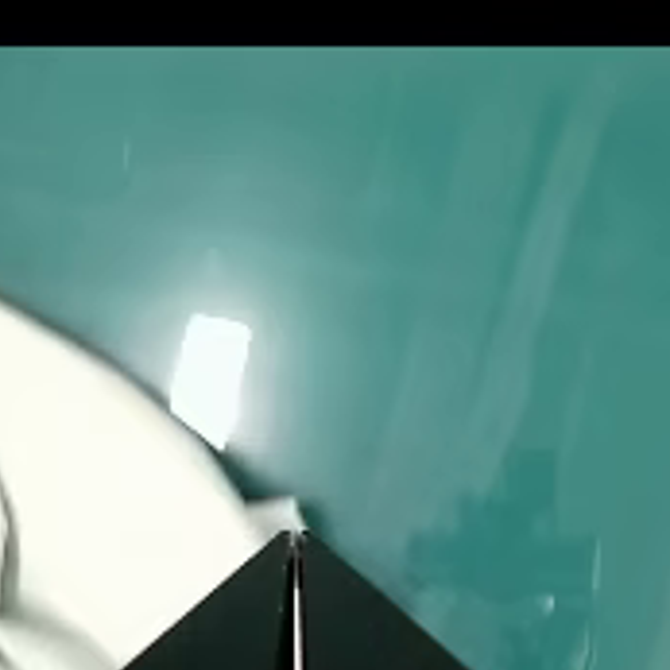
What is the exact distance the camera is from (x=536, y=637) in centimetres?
36.1

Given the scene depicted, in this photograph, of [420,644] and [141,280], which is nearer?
[420,644]

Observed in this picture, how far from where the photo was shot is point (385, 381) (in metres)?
0.386

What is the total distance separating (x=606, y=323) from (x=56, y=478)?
0.242 m

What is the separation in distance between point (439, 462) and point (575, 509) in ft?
0.186

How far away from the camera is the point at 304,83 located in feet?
1.361

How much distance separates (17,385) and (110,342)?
47 millimetres

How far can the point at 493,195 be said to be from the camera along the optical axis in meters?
0.393

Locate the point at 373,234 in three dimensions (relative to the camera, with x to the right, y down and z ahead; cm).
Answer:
(1.7, -4.4, 39.8)

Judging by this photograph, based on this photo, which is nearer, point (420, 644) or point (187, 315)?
point (420, 644)

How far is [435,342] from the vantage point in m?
0.386

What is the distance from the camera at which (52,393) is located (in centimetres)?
38.6

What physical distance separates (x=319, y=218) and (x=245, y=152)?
0.047 metres

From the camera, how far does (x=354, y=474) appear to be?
0.381m

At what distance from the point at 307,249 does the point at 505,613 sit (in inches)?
6.98

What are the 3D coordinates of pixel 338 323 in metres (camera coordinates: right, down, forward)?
(0.002, -0.005, 0.394)

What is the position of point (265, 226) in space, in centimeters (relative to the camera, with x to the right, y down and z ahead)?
(-3.2, -4.9, 40.6)

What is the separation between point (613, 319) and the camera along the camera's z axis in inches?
14.79

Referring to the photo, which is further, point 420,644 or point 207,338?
point 207,338

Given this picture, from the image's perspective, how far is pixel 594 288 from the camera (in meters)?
0.379

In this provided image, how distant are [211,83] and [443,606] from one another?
0.845 ft
